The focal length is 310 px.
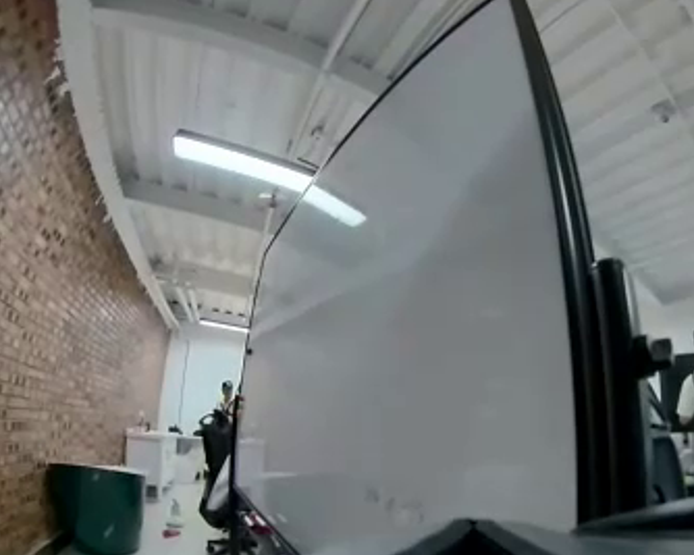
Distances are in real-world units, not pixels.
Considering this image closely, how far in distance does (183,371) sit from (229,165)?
3080 mm

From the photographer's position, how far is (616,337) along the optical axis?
4.04 inches

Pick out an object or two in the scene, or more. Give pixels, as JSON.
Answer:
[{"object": "whiteboard", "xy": [402, 341]}]

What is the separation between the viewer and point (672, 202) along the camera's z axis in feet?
5.076

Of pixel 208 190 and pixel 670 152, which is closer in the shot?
pixel 670 152

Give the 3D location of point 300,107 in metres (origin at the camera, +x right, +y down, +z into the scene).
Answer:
(-0.298, -0.966, 1.843)

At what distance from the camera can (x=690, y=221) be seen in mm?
1577

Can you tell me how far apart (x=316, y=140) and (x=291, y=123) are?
0.603 ft

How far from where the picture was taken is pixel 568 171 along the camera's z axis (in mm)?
167

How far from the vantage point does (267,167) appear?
1.768 meters

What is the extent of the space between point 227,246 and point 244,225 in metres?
0.728

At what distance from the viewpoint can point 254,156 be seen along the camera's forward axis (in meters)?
1.721

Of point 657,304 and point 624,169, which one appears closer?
point 624,169

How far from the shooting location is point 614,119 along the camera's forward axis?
1.326m

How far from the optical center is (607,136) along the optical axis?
1428 mm

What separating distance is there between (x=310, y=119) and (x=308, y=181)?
0.423 meters

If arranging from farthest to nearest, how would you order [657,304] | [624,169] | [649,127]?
1. [657,304]
2. [624,169]
3. [649,127]

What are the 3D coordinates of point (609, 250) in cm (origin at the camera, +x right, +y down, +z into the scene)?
(222.6, -38.4, 217.1)
